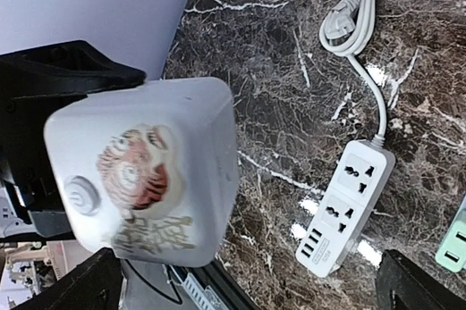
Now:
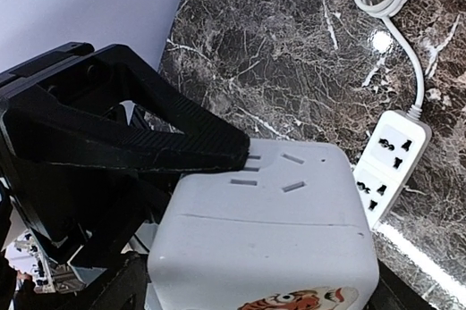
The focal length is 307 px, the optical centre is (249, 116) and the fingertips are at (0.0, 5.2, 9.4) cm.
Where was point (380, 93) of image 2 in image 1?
[348, 125]
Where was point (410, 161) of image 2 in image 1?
[373, 185]
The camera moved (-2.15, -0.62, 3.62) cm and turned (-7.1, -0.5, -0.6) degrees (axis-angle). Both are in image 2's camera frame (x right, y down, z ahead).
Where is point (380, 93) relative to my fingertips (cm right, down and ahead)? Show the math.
Match in image 1: (348, 125)
Lens distortion: too large to triangulate
Estimated depth ~ 30.1 cm
Right of the camera ~ 13.7 cm
Down from the camera ~ -2.4 cm
From the fingertips = (right, down, depth) - fingertips = (13.7, -2.4, 30.1) - (0.0, 5.2, 9.4) = (13.7, -7.6, 20.7) cm
Would the fingertips close on that exact spot? no
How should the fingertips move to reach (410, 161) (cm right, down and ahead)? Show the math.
Match in image 1: (373, 185)
Lens distortion: too large to triangulate
Estimated depth ~ 25.1 cm
Right of the camera ~ 14.6 cm
Down from the camera ~ 4.1 cm
From the fingertips = (right, down, depth) - fingertips = (14.6, 4.1, 25.1) - (0.0, 5.2, 9.4) = (14.6, -1.1, 15.7) cm
Would the fingertips close on that exact spot? no
